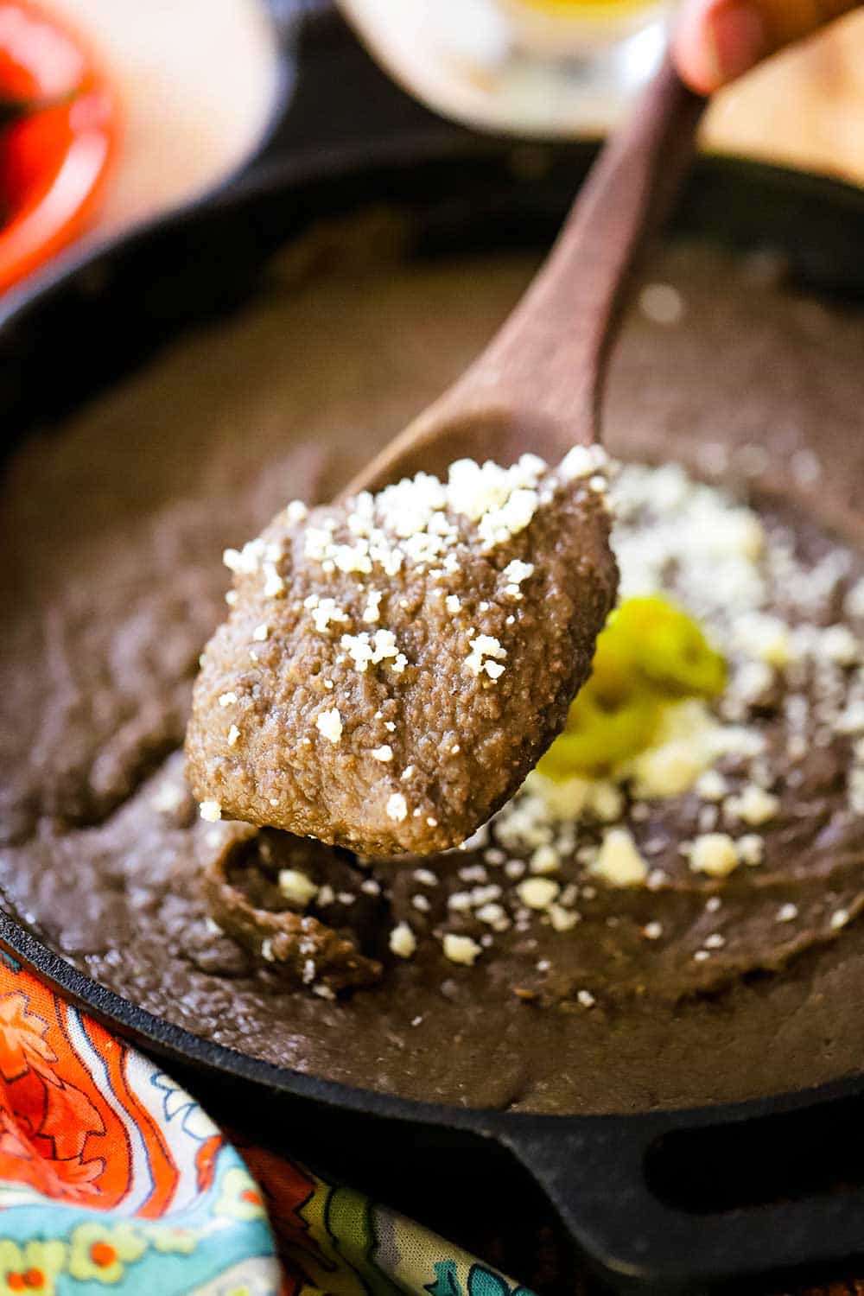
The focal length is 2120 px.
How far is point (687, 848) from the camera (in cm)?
48.3
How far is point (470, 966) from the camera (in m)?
0.466
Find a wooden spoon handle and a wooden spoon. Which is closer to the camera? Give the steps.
Wooden spoon handle: pixel (588, 272), depth: about 50.0 cm
Wooden spoon: pixel (433, 609), depth: about 43.0 cm
Comparison: 43.0 < 50.0
Closer to the camera: wooden spoon
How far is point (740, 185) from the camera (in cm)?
60.1
